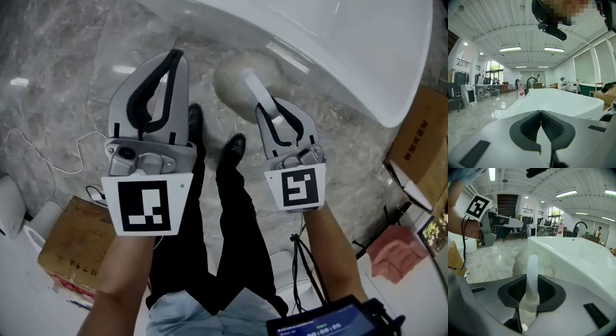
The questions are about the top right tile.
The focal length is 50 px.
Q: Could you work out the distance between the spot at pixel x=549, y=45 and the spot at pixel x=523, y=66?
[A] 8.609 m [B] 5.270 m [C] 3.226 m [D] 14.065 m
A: C
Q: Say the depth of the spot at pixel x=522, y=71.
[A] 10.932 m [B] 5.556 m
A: B
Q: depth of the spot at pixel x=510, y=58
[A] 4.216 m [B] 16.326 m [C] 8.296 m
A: A
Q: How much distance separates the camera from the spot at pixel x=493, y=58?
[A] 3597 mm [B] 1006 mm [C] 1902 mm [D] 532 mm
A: A
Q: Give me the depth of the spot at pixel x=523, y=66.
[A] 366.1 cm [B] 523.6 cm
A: B
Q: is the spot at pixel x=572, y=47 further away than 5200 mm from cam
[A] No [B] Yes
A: A
